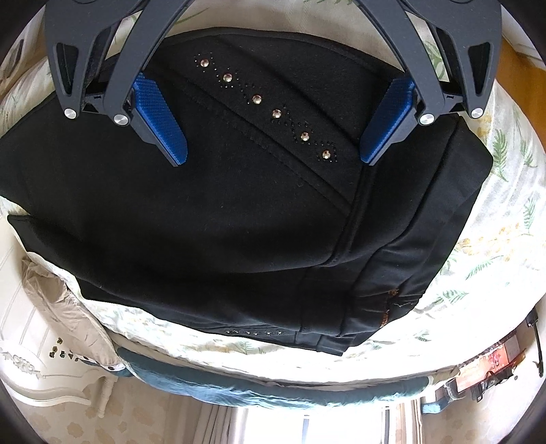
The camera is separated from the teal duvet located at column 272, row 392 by 21.2 in.
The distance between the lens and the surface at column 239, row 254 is 5.4 in.
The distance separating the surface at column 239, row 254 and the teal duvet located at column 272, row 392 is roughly 26.8 in.
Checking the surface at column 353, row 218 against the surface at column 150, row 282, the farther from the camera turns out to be the surface at column 150, row 282.
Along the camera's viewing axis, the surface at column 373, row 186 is 4.2 in out.
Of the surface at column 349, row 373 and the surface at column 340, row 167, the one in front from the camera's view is the surface at column 340, row 167.
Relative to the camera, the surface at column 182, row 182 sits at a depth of 4.6 in.
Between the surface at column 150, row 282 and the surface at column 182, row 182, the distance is 4.0 in.
